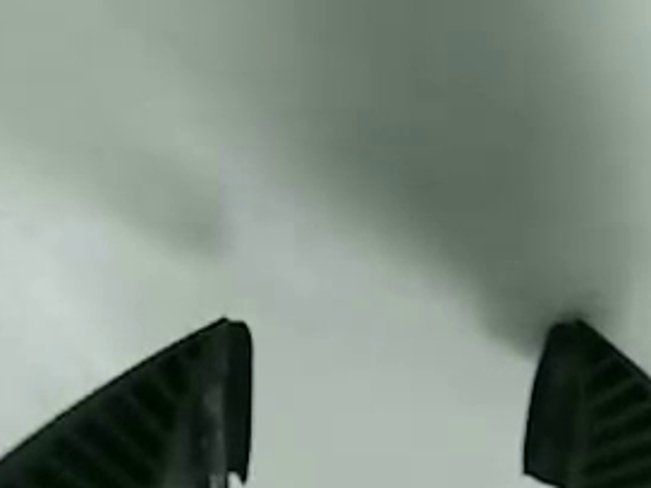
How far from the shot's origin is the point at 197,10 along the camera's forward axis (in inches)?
4.03

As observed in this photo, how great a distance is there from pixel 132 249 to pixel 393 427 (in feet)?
0.14

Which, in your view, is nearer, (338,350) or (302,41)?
(302,41)

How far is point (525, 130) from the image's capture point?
0.331ft

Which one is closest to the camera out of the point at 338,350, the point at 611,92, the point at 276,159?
the point at 611,92

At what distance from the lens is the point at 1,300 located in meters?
0.16

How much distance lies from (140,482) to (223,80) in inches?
1.58

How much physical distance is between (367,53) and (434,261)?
2.9cm

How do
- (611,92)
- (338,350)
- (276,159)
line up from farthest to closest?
(338,350), (276,159), (611,92)

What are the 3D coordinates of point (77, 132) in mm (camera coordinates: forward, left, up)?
(123, 28, 13)

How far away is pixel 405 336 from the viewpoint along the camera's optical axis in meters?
0.13

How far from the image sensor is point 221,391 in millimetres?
121

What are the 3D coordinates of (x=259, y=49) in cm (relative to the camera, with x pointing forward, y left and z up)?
(10.4, 0.6, 1.9)

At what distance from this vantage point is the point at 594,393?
11.2cm

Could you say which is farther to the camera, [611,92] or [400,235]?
[400,235]

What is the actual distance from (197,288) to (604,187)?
0.06 m

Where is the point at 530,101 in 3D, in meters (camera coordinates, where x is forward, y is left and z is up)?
(0.098, -0.018, 0.013)

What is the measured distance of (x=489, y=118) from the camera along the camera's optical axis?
101 millimetres

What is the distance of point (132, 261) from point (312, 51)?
0.05 meters

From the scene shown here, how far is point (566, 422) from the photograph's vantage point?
0.12 m

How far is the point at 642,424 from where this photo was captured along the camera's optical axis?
0.11 m

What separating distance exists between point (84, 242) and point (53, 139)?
0.02m

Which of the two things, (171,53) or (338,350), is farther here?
(338,350)
